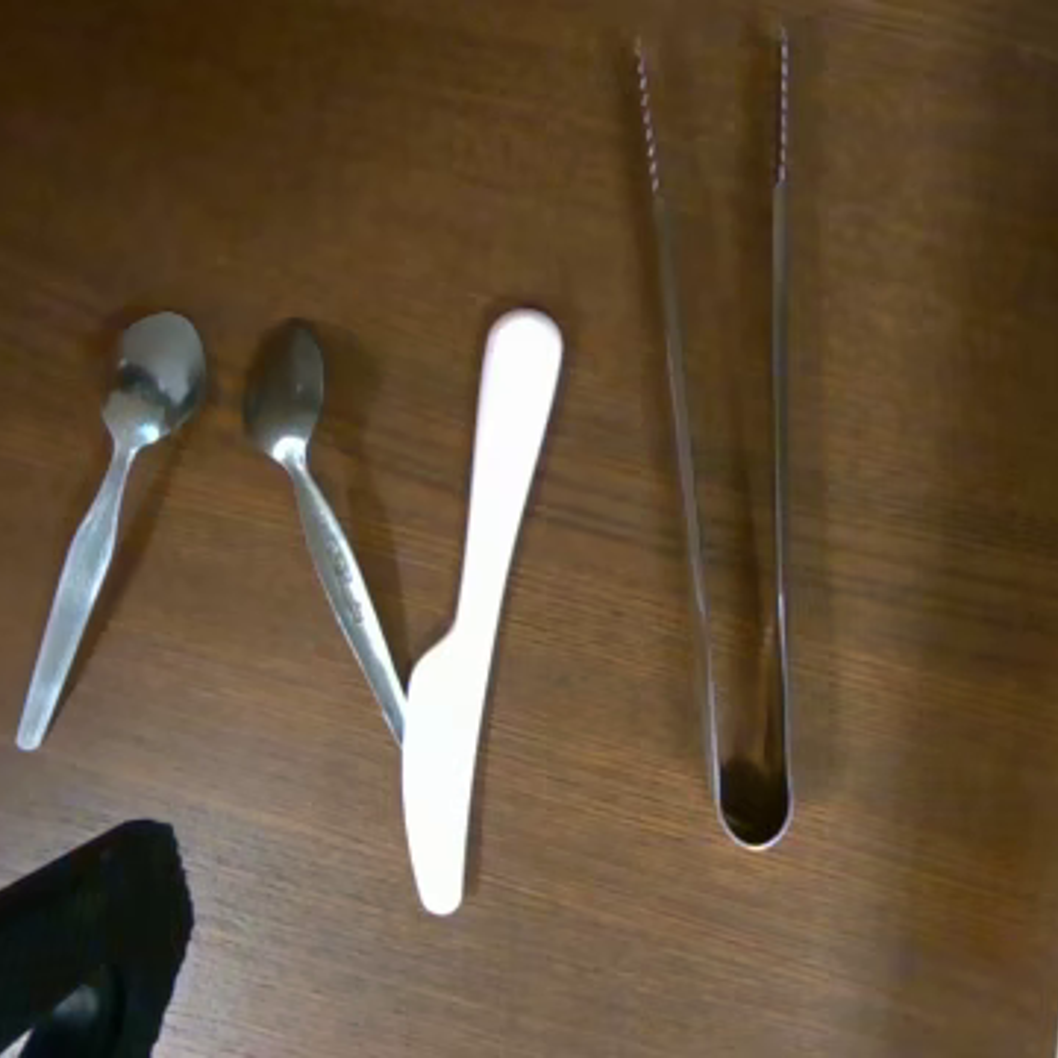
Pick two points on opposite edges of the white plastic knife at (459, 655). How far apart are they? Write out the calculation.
Actual span: about 16.9 cm
Edges: (417, 882), (524, 310)
Span in the image = sqrt((524 - 417)^2 + (882 - 310)^2) = 582 px
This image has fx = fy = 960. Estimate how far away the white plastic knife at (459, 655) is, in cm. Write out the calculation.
Depth = focal length * actual span / span in the image = 960 * 16.9 / 582 = 27.9 cm
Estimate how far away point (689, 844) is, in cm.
27.2
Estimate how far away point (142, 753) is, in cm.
28.5
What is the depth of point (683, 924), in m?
0.272
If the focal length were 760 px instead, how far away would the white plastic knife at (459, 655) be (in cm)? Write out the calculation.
Depth = focal length * actual span / span in the image = 760 * 16.9 / 582 = 22.1 cm
